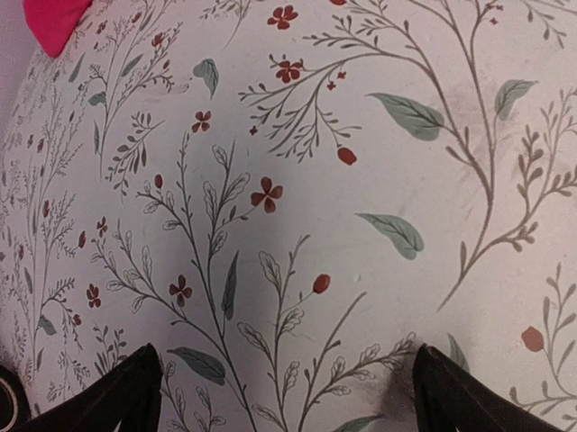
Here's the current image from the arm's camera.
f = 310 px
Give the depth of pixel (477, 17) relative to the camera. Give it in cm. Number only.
9.9

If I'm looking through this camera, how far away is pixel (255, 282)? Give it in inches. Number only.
4.8

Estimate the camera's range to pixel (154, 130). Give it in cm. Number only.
15.8

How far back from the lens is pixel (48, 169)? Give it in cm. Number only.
21.2

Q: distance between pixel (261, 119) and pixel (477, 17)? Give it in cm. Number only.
11.0

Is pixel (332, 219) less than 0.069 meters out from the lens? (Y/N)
N.

